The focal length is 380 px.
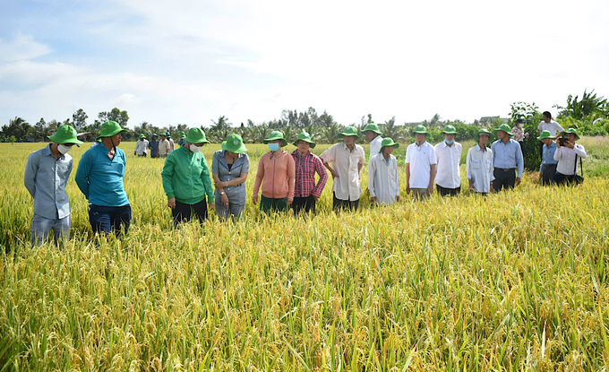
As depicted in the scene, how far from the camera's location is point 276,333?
6.18ft

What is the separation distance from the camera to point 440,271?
105 inches

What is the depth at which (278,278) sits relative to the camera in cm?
261

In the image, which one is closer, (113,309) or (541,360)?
(541,360)

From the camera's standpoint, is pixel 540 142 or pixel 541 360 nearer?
pixel 541 360

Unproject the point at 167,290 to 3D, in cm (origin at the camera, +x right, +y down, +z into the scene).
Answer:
(-93, 71, 256)

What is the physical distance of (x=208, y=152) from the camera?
26266 mm

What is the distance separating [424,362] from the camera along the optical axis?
1.75 m

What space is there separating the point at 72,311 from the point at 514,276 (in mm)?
2709

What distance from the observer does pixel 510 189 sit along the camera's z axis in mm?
6762

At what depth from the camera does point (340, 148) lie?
5.48 metres

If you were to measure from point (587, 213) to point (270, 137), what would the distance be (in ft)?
12.0

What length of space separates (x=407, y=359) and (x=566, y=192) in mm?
5302

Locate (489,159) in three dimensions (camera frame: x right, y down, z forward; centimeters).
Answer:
(329, -48, 676)

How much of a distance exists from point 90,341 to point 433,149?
552 centimetres

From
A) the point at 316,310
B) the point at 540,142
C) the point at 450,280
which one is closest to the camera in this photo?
the point at 316,310

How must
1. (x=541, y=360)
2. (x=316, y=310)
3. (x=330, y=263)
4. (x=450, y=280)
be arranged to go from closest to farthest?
(x=541, y=360), (x=316, y=310), (x=450, y=280), (x=330, y=263)

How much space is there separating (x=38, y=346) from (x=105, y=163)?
258 centimetres

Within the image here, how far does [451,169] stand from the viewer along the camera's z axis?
658cm

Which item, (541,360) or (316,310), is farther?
(316,310)

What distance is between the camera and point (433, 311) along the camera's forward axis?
2.19m

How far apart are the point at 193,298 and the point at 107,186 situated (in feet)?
8.05

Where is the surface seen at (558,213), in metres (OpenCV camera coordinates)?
(2.67, 0.29, 3.99)
